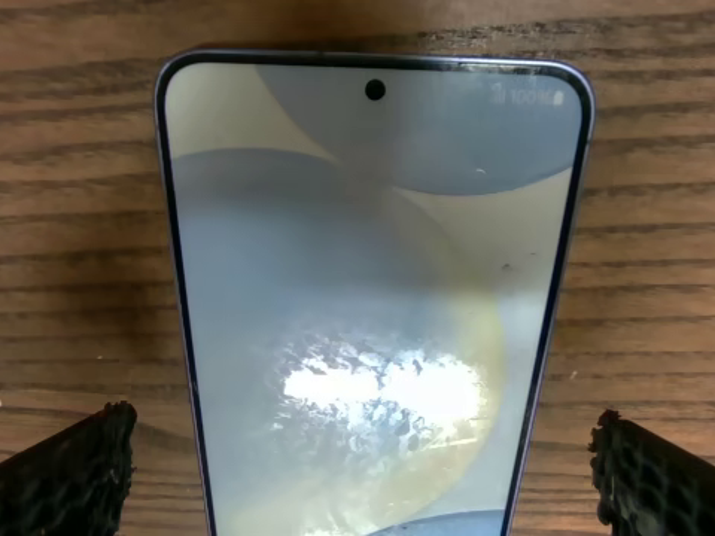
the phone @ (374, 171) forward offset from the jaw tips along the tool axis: 1.8 cm
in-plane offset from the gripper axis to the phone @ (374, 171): right 0.2 cm / up 4.9 cm
